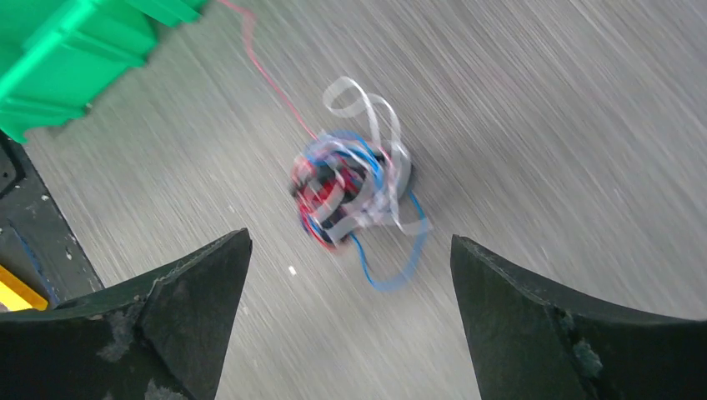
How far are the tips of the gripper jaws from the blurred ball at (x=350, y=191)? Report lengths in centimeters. 9.5 cm
